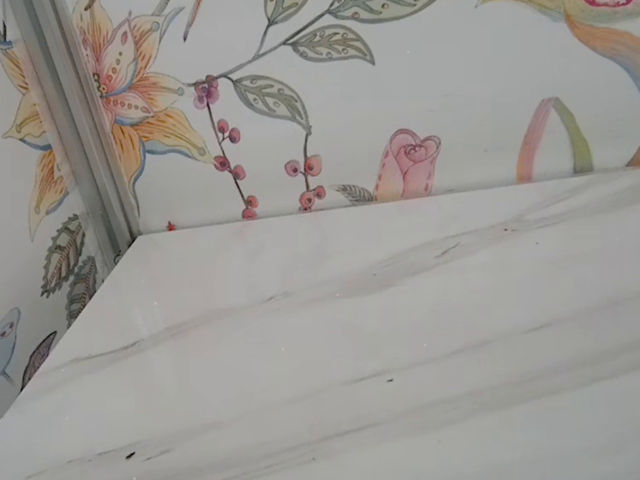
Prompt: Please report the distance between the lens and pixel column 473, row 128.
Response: I'd say 50.9 centimetres.

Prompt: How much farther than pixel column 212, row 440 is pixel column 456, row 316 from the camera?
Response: Roughly 6.2 centimetres farther from the camera.

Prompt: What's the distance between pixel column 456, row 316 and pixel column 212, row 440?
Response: approx 15.2 centimetres

